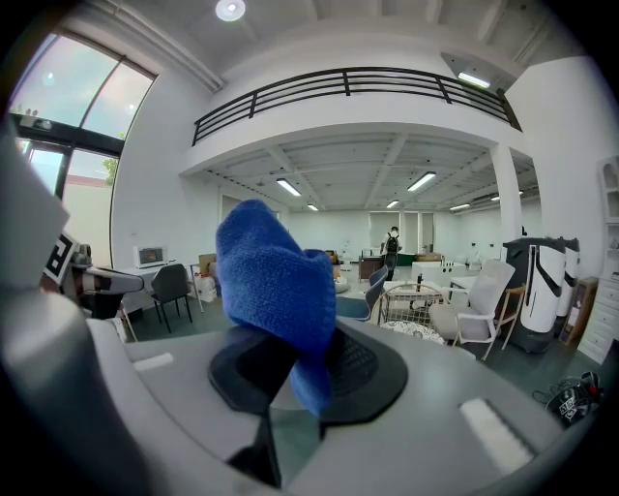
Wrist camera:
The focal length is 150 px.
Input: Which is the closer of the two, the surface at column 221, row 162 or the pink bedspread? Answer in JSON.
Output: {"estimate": null}
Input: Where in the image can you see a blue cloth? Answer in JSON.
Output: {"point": [275, 280]}
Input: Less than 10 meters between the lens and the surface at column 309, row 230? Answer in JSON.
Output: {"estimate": true}
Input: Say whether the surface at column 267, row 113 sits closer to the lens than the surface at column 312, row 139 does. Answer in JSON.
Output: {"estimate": true}
